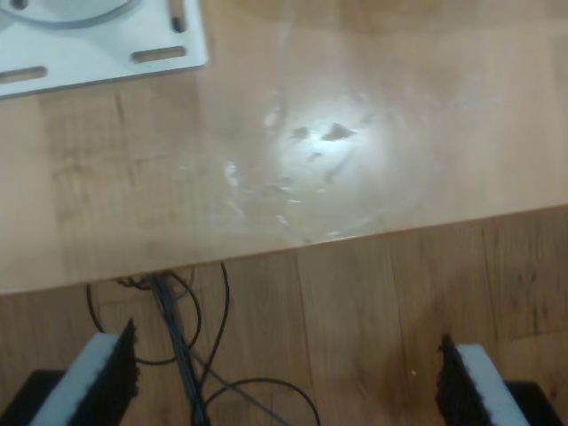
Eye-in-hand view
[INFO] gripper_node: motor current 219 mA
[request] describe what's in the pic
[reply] A wrist or gripper camera looks down at a glossy wooden tabletop with a white slotted plate at the top left, dark cables hanging below the table edge over a wood-look floor, and gripper fingers at the bottom corners.
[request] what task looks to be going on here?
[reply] No clear task, nothing is being gripped
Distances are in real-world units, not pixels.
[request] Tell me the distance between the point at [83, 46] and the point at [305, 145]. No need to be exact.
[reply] That's roughly 14 centimeters.
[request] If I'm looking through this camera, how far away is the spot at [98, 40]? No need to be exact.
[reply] Looks like 31 centimeters.
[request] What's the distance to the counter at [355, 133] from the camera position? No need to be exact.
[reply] Roughly 34 centimeters.
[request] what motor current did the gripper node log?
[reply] 219 mA
